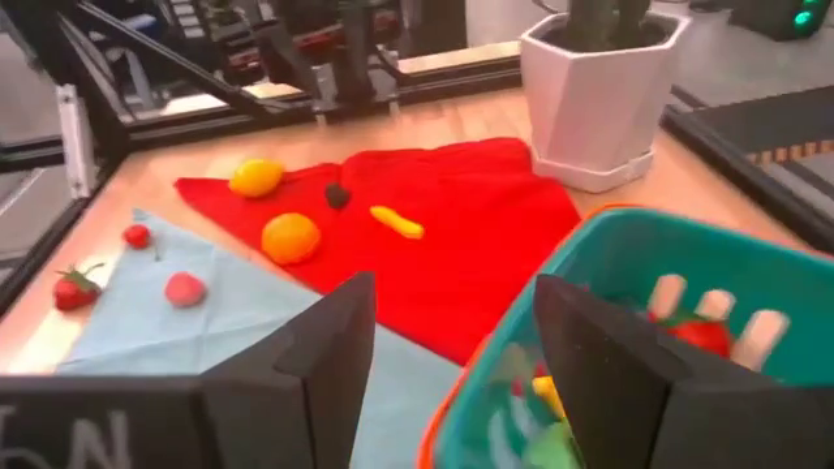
Of the lemon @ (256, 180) and the strawberry @ (76, 291), how many sit further left in the photo than the strawberry @ (76, 291): none or one?
Options: one | none
none
Which direction, left or right, should a viewer glance to move from the strawberry @ (76, 291) over to the lemon in this picture?
Options: left | right
right
If this image loads line by line from the top down, which of the lemon or the strawberry @ (76, 291) appears on screen first?
Options: the lemon | the strawberry
the lemon
